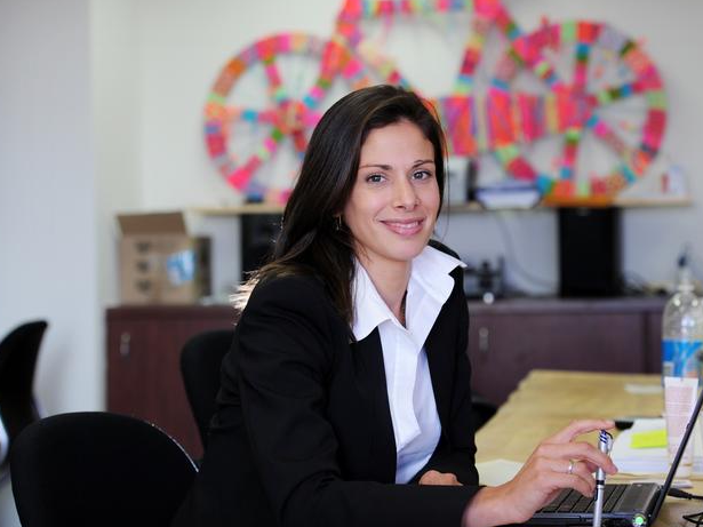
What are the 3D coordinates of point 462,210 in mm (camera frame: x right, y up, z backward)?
(490, 232, -4807)

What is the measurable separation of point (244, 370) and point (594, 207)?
323cm

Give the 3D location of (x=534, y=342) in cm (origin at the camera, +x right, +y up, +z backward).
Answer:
(75, -32, -443)

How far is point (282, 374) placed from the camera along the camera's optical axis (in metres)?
1.57

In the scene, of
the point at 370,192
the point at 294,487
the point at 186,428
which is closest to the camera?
the point at 294,487

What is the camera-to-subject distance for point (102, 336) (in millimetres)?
4698

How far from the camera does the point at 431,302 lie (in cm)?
197

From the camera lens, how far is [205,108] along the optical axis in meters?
5.09

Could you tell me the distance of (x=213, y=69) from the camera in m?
5.11

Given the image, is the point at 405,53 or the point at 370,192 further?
the point at 405,53

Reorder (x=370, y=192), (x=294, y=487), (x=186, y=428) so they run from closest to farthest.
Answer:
(x=294, y=487) < (x=370, y=192) < (x=186, y=428)

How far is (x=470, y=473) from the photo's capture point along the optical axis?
6.17 ft

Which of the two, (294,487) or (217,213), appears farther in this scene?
(217,213)

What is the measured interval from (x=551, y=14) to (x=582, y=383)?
218 centimetres

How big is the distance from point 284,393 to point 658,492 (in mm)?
593

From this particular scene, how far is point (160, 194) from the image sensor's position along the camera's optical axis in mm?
5141

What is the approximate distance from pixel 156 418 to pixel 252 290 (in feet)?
9.98

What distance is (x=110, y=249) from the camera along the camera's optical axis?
4758 millimetres

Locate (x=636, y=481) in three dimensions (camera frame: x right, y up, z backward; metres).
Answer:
(0.48, -0.37, -1.82)

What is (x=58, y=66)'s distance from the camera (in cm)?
467

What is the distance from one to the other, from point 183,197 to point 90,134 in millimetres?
641

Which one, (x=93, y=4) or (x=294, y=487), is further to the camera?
(x=93, y=4)

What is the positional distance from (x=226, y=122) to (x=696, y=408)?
3768 millimetres
